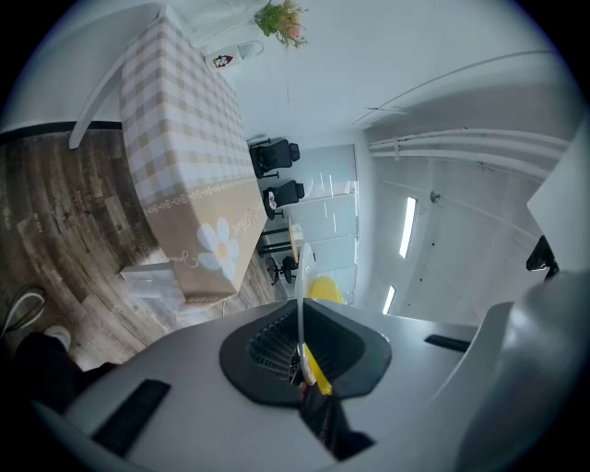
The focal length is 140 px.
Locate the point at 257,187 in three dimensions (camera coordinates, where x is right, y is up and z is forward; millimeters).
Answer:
(-238, 269, 831)

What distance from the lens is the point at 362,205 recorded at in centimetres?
306.2

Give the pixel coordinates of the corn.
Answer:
(324,291)

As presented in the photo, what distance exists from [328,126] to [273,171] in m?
1.339

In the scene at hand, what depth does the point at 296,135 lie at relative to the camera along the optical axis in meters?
2.317

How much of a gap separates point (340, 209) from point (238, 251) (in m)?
3.028

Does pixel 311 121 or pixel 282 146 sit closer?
pixel 311 121

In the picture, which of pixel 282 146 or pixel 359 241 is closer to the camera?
pixel 282 146

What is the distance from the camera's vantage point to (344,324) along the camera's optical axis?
66 millimetres

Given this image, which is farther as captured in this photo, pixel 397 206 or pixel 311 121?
pixel 397 206

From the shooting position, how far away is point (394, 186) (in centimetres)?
267.3

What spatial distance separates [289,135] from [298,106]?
3.880 ft

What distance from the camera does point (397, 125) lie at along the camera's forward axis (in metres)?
1.900

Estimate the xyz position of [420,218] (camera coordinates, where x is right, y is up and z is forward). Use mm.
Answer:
(2527, 258, 2267)

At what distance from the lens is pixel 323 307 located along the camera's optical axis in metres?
0.088

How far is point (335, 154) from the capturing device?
265.8cm

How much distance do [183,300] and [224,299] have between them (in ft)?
0.548

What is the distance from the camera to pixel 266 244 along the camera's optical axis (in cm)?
324.0
